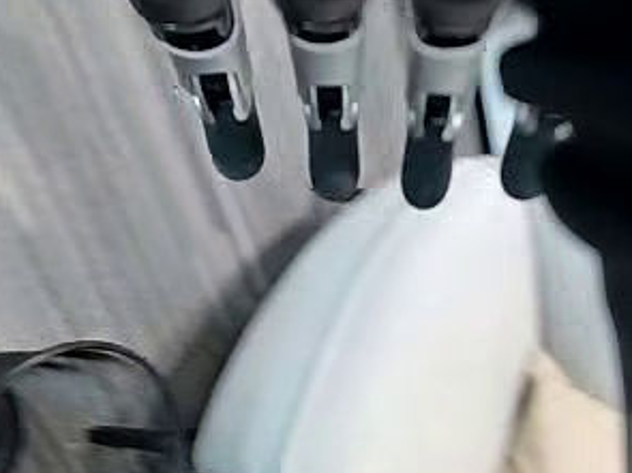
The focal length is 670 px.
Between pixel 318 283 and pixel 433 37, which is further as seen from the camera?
pixel 318 283

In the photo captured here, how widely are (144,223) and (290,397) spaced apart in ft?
0.867

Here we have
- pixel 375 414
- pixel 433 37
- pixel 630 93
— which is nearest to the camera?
pixel 630 93

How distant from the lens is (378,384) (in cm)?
68.7

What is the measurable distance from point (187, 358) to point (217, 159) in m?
0.702

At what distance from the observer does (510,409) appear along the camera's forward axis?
0.742 m

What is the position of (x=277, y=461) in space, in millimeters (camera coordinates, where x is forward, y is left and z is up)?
(715, 41, -241)

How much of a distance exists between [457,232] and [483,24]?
2.380ft

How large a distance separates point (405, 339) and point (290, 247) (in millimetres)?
343

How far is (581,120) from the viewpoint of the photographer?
58mm

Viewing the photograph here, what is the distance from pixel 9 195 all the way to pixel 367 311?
0.376 m

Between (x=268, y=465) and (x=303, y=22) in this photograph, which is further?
(x=268, y=465)

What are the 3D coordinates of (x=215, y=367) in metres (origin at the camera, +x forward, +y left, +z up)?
(0.890, 0.128, -0.171)

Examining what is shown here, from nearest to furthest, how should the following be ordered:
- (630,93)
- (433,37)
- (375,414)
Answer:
(630,93) < (433,37) < (375,414)

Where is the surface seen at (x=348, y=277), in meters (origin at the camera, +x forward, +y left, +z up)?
(0.843, -0.041, -0.051)

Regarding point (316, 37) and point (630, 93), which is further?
point (316, 37)

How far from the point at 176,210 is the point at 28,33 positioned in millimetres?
235

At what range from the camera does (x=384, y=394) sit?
674mm

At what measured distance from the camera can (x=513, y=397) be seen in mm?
755

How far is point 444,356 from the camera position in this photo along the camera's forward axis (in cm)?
70.2

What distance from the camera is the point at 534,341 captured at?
817mm

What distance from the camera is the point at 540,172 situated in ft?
0.228

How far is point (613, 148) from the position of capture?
5.7 cm
